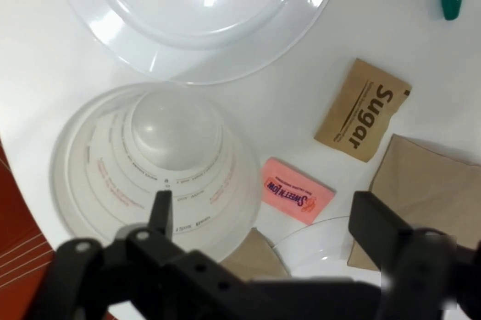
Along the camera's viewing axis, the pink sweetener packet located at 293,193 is 10 in out.
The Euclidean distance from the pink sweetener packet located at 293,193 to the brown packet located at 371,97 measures 3 in.
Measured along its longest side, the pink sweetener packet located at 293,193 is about 2 in.
